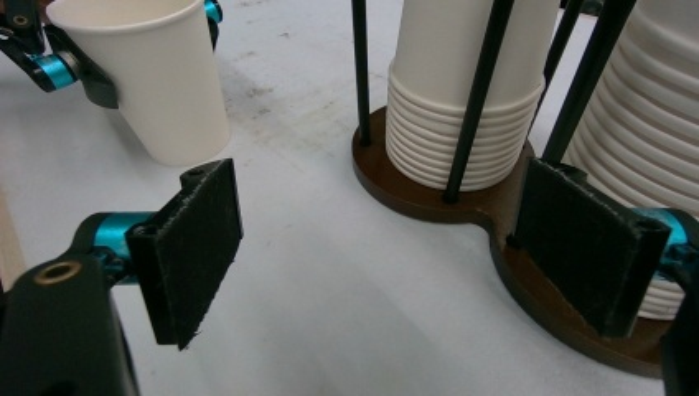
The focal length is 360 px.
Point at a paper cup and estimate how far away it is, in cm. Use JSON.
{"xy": [144, 37], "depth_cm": 16.5}
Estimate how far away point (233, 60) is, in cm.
33.3
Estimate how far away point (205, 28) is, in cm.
18.9
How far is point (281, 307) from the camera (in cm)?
15.8
